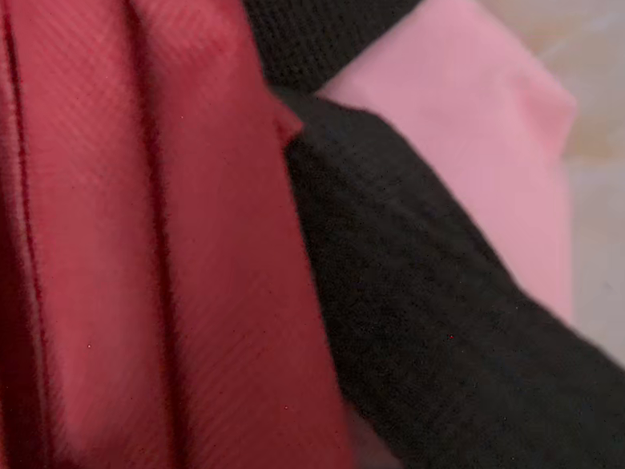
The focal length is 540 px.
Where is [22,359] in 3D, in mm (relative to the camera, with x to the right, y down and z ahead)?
(-51, 21, 88)

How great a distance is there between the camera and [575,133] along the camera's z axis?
4.69 inches

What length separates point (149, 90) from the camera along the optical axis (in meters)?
0.079

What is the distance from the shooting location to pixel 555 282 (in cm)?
12.0

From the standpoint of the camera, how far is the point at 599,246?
11.9 centimetres

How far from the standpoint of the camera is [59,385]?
0.082m

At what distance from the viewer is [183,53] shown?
0.079 meters

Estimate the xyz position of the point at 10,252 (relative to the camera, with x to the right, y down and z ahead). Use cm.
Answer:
(-5.4, 0.3, 8.8)

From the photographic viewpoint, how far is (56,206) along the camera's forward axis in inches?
3.14

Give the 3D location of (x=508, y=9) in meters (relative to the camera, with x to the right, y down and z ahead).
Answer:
(0.040, -0.045, 0.122)

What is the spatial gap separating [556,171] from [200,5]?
0.080 meters

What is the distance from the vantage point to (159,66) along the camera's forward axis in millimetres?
79

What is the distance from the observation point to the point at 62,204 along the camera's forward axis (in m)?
0.079
